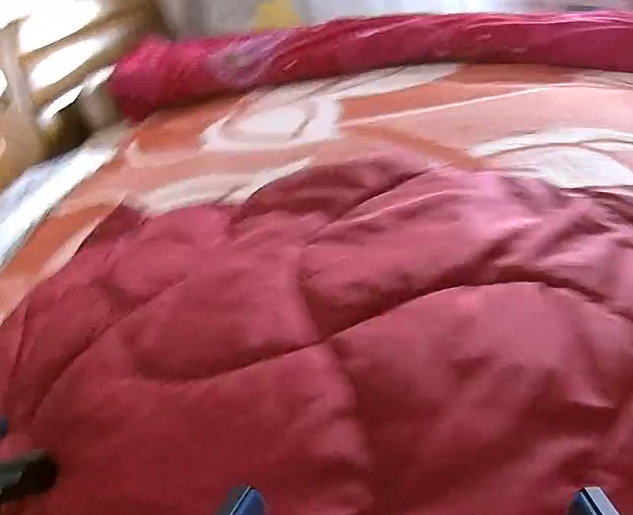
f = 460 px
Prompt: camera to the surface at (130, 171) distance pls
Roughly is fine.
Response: Approximately 86 cm.

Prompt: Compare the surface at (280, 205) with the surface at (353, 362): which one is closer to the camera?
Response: The surface at (353, 362).

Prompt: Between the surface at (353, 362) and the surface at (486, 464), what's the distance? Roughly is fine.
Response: Approximately 6 cm.

